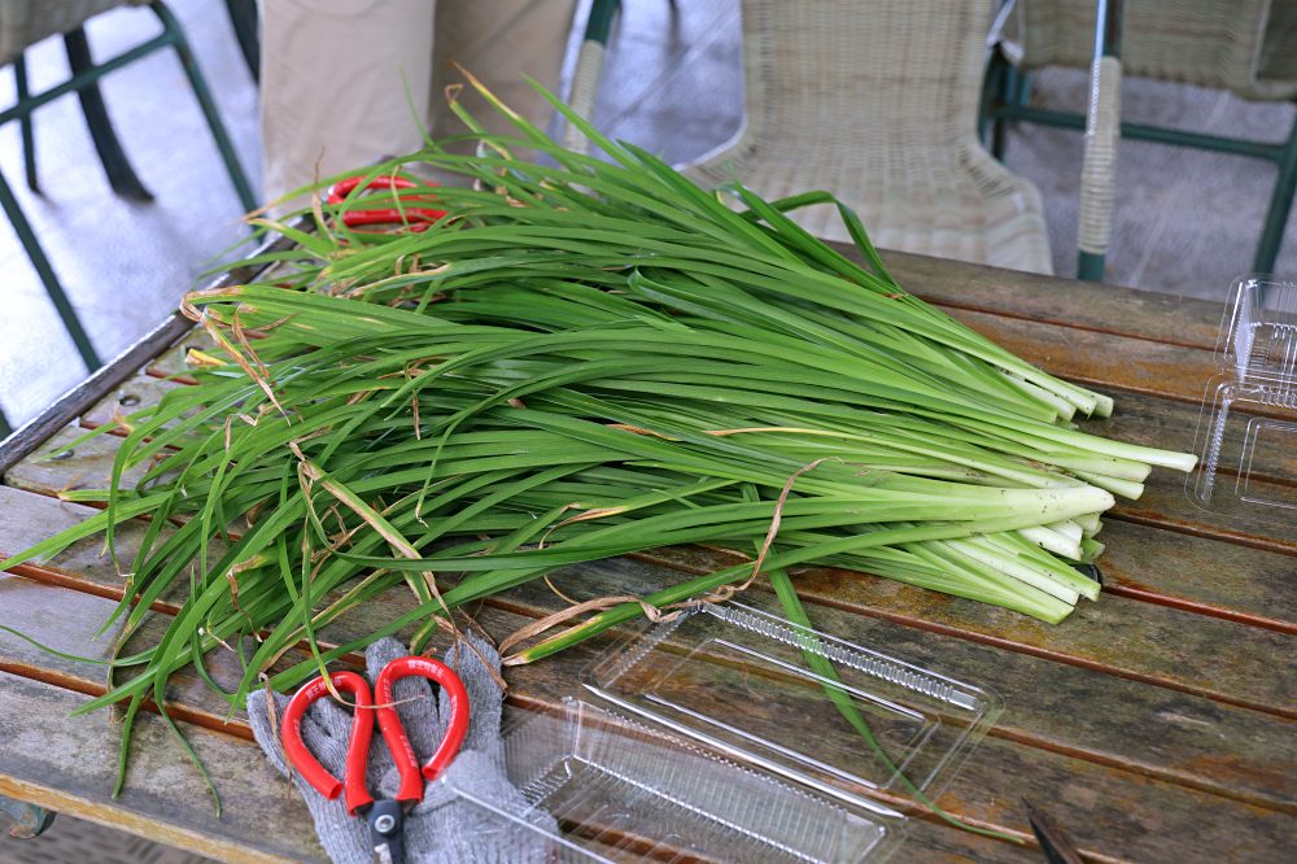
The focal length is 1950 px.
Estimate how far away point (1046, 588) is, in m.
0.95
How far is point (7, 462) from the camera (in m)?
1.08
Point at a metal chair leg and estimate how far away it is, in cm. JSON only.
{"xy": [101, 121], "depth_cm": 217.5}
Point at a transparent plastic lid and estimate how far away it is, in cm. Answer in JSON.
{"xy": [797, 702], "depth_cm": 89.5}
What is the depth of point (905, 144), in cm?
175.9
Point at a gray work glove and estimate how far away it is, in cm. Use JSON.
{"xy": [440, 798], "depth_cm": 84.4}
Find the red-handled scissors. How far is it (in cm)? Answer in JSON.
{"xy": [394, 740], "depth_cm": 87.0}
